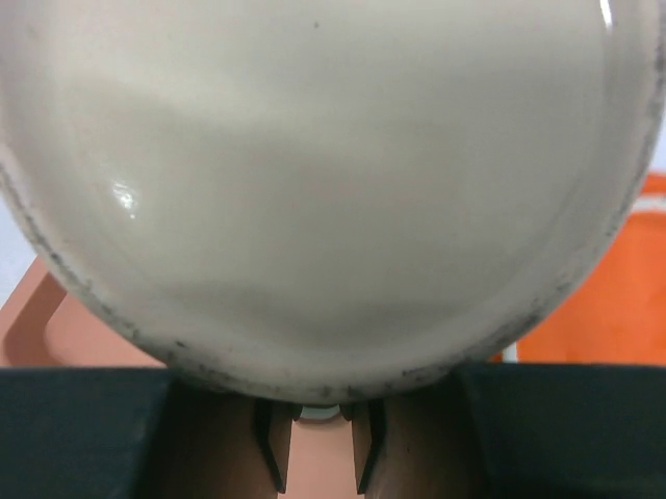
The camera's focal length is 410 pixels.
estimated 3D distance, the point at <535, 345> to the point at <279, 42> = 10cm.
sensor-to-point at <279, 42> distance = 8cm.
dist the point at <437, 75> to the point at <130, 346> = 18cm.
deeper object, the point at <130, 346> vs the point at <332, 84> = The point at <130, 346>.
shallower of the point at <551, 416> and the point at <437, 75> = The point at <551, 416>.
